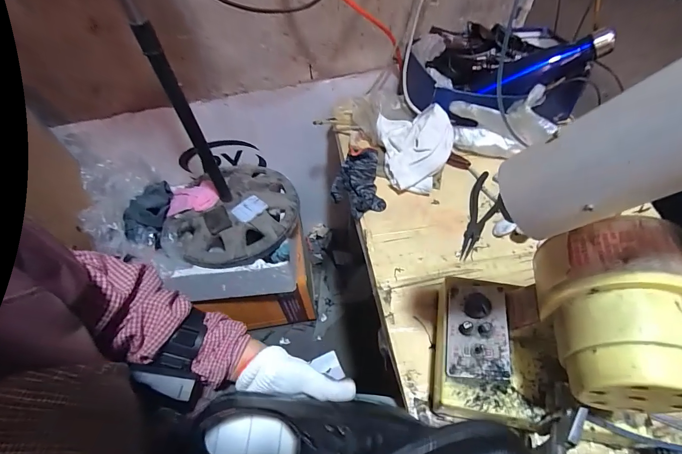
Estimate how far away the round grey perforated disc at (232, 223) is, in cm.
78.4
